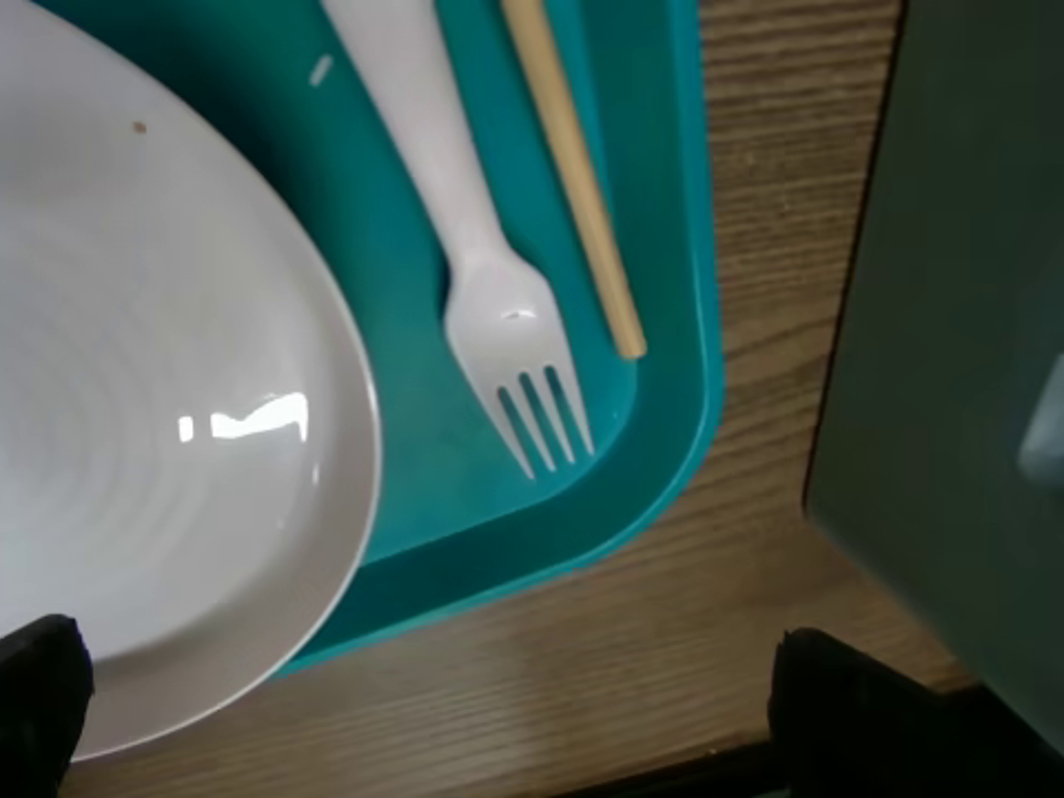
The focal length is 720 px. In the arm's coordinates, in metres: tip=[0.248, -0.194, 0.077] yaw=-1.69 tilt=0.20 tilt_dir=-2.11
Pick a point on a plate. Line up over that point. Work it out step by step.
Plate: at (47, 400)
Going straight down, the gripper lands at: (374, 413)
Error right in the picture ≈ -0.068 m
Error up in the picture ≈ -0.001 m
Picture right, in the arm's axes = (cos(yaw), sin(yaw)) = (cos(-1.69), sin(-1.69)) = (-0.119, -0.993)
Picture up, in the arm's axes = (-sin(yaw), cos(yaw)) = (0.993, -0.119)
Move = error right × picture right + error up × picture up = -0.068 × (-0.119, -0.993) + (-0.001) × (0.993, -0.119) = (0.007, 0.068) m
Target = tip + move = (0.248, -0.194) + (0.007, 0.068) = (0.255, -0.126) m
Length of the move = √(0.007² + 0.068²) = 0.068 m
Lined up already (within 0.02 m)? 0.068 ≥ 0.02, so no
